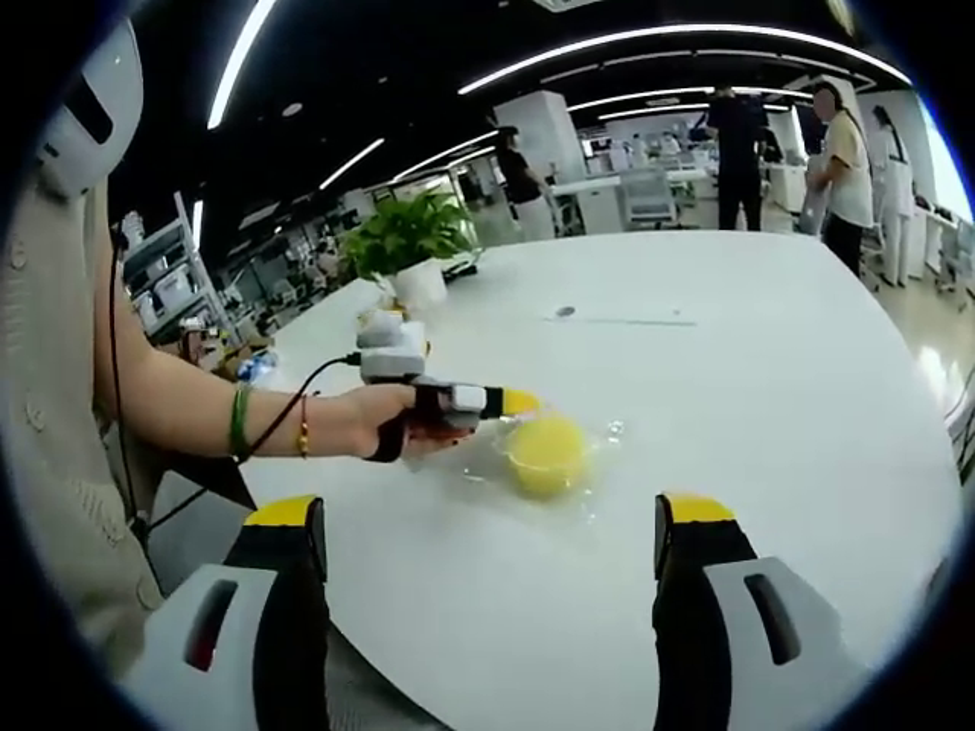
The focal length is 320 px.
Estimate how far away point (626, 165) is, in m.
4.445
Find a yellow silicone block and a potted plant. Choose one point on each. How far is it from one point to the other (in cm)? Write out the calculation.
Yellow silicone block: pixel (546, 448), depth ≈ 29.2 cm
Potted plant: pixel (398, 247), depth ≈ 71.3 cm
Difference across the image ≈ 44.5 cm
Depth difference = 71.3 − 29.2 = 42.1 cm
Distance = √(difference across the image² + depth difference²) = √(44.5² + 42.1²) = 61.3 cm
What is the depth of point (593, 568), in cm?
21.0
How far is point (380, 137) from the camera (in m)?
4.231
